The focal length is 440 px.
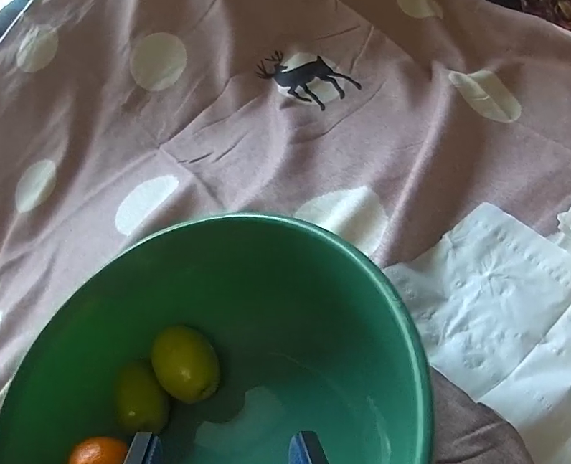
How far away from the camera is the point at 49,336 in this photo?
20.5cm

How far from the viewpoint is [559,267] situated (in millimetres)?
219

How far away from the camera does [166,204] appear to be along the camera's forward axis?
1.136 ft

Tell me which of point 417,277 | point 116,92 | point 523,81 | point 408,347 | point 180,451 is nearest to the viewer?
point 408,347

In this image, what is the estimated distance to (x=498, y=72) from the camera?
14.45 inches

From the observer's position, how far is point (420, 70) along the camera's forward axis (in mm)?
402

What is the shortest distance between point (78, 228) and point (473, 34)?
0.45 meters

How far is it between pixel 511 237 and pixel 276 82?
0.27m

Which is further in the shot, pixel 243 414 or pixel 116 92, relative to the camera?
pixel 116 92

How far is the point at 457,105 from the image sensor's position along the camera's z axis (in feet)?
1.05

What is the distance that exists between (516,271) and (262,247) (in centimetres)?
14.3

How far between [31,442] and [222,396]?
107 mm

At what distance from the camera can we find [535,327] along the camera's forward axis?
0.20 m

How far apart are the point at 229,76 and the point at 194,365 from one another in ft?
1.04

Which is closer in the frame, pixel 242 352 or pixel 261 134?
pixel 242 352

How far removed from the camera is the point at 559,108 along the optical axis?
1.066 feet

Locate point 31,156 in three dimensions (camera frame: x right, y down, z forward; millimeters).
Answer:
(-293, -103, 461)

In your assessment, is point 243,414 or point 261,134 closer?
point 243,414

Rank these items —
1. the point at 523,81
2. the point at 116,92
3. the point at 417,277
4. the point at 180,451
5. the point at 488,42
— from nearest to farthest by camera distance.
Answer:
the point at 180,451 < the point at 417,277 < the point at 523,81 < the point at 488,42 < the point at 116,92

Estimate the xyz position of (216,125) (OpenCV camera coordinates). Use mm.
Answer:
(-64, -107, 426)

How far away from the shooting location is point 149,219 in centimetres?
33.9

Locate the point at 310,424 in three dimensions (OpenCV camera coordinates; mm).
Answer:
(13, 91, 197)

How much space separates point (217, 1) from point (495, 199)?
1.119ft
